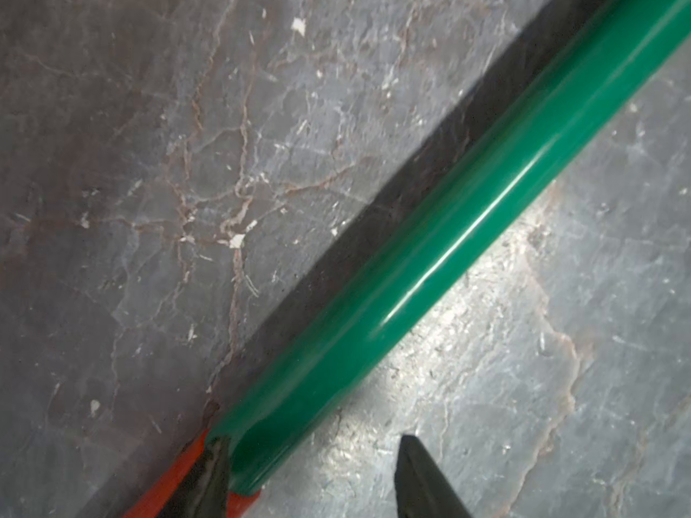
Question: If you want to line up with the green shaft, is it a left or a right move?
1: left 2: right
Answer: 2: right

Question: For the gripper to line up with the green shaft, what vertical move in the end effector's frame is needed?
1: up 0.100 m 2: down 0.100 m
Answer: 1: up 0.100 m

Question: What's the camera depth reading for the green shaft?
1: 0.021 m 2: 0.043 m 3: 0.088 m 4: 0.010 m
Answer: 3: 0.088 m

